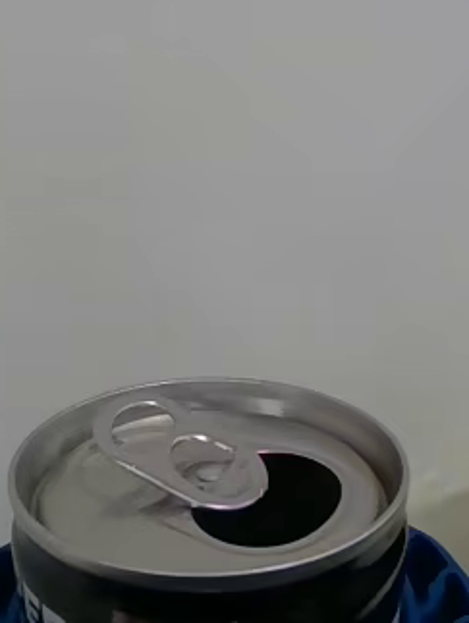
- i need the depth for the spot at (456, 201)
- Close to 32.9 centimetres.
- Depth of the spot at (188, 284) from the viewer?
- Roughly 25.2 centimetres.
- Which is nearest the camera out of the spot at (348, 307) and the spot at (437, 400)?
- The spot at (348, 307) is the nearer one.
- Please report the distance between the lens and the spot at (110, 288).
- Looks like 23.3 centimetres.
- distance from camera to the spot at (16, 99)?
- Somewhere near 19.7 centimetres.
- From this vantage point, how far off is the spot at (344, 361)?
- The depth is 31.6 centimetres.
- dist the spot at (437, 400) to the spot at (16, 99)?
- Estimated: 25.0 centimetres.
